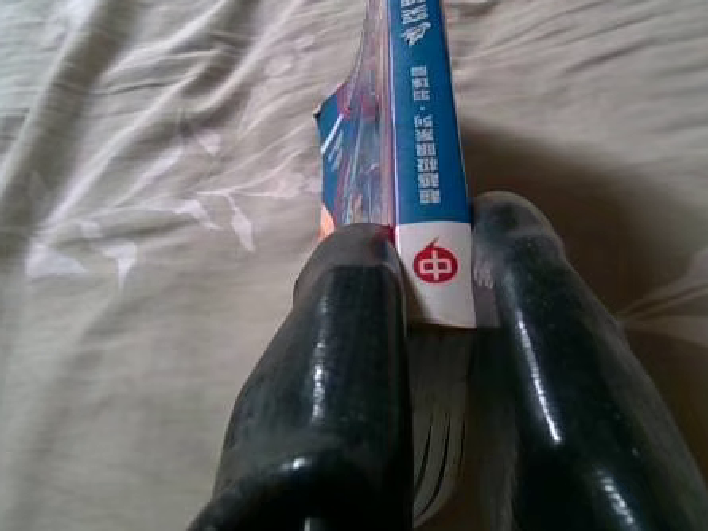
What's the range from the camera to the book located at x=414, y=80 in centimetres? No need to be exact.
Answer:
11 centimeters.
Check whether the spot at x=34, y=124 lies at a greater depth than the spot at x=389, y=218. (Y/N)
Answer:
Y
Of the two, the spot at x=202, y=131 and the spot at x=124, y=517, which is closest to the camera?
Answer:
The spot at x=124, y=517 is in front.
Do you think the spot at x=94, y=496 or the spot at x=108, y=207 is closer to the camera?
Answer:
It's the spot at x=94, y=496.
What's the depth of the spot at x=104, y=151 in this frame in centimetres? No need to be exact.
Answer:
About 35 centimeters.
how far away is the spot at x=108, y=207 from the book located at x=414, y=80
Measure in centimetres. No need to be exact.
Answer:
Around 25 centimeters, point to point.
